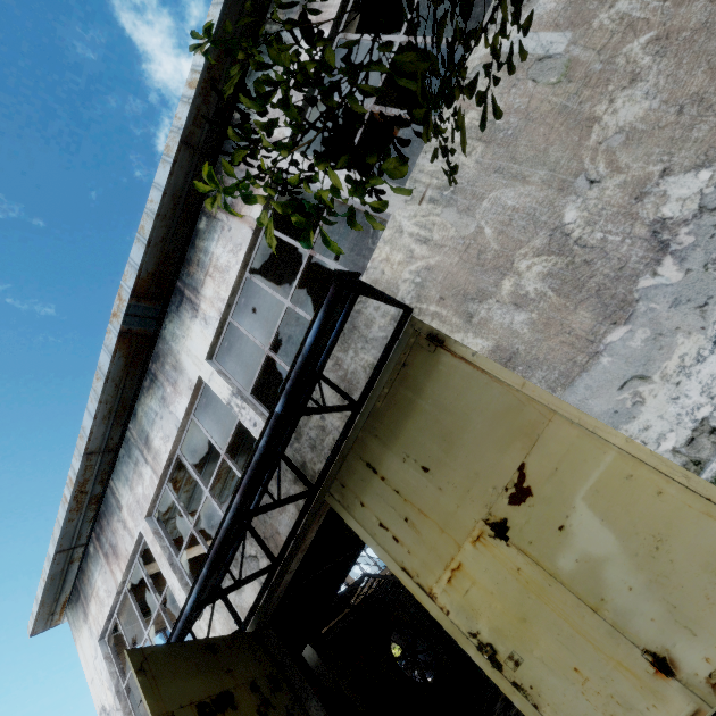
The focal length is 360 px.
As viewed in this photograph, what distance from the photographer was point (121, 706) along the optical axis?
8.31m

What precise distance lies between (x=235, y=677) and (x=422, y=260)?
5760mm

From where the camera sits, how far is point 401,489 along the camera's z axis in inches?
177

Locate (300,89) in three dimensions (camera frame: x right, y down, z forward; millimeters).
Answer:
(-323, -1515, 2049)

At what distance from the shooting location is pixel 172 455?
7.79m

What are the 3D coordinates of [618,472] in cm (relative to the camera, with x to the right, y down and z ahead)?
(234, 102, 326)

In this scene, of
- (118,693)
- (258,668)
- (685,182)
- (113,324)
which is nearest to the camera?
(685,182)

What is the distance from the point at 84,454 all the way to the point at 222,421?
3.50 m

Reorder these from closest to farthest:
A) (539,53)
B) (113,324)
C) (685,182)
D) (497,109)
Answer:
(497,109) → (685,182) → (539,53) → (113,324)

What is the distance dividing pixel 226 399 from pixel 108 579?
647 centimetres

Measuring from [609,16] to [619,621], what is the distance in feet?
18.5

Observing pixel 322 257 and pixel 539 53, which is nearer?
pixel 539 53

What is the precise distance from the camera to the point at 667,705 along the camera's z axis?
299cm

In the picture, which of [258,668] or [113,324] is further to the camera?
[113,324]

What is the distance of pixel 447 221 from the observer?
4371 millimetres

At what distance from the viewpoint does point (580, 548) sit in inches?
134

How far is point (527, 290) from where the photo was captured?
12.5ft

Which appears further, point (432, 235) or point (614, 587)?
point (432, 235)

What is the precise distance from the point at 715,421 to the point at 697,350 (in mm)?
582

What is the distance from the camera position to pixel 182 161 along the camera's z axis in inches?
274

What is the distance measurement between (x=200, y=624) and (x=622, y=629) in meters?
6.82

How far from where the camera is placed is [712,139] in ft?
10.0

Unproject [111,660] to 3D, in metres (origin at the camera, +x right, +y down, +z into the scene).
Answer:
(-6.05, 7.45, 8.95)
